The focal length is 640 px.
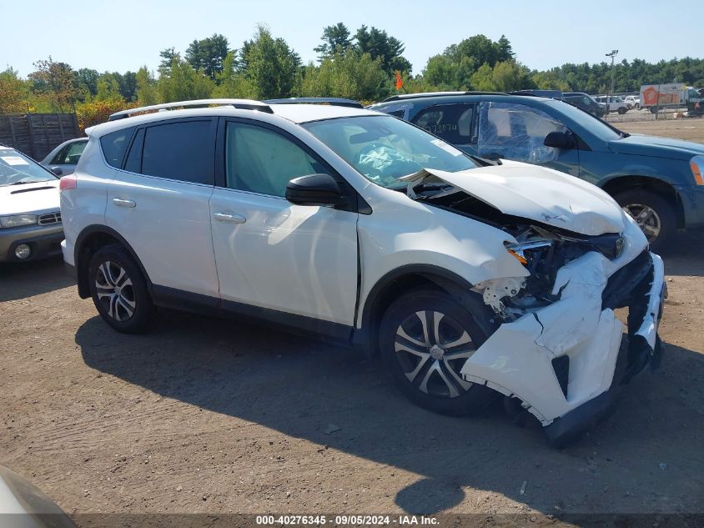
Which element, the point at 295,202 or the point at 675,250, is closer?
the point at 295,202

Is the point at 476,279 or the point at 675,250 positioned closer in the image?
the point at 476,279

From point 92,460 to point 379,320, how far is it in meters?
1.82

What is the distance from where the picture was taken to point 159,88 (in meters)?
32.5

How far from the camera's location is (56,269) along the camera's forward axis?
317 inches

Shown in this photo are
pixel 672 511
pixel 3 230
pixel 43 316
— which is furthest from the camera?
pixel 3 230

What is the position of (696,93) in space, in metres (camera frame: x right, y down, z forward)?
(31.93, -15.75, 59.21)

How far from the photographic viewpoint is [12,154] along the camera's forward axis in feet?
29.7

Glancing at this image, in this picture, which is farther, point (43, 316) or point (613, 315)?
point (43, 316)

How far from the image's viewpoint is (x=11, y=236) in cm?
727

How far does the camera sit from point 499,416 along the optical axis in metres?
3.71

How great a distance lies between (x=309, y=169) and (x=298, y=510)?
6.87 feet

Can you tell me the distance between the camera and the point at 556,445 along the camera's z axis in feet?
10.7

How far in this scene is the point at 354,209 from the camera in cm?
386

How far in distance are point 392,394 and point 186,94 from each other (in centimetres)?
3075

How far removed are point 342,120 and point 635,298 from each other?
7.57 feet

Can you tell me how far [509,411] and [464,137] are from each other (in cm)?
491

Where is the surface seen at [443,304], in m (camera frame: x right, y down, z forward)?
(0.50, 0.22, 3.52)

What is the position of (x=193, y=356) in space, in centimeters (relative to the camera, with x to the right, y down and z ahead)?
(-123, 72, 496)

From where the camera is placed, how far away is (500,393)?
3.44 m

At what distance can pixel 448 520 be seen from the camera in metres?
2.86

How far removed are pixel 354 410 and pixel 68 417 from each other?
1847 millimetres

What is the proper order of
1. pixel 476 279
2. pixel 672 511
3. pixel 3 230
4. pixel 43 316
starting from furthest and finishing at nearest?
pixel 3 230 > pixel 43 316 > pixel 476 279 > pixel 672 511
